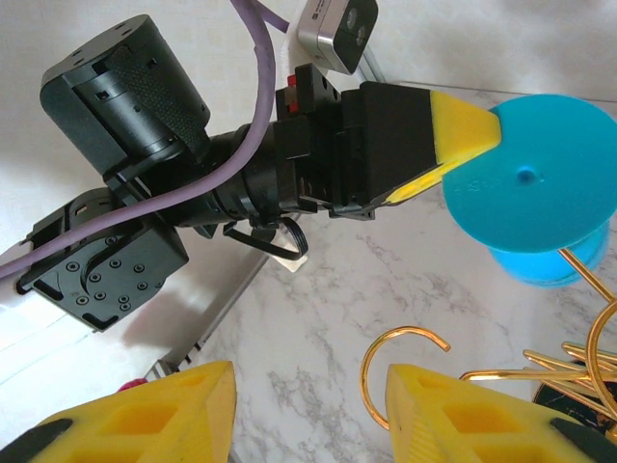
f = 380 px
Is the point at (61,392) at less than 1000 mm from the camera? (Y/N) Y
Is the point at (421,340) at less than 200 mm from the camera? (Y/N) N
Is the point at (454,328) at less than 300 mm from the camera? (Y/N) N
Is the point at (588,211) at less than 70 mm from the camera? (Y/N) N
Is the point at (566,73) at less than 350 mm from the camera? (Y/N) N
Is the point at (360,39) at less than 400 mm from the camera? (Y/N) Y
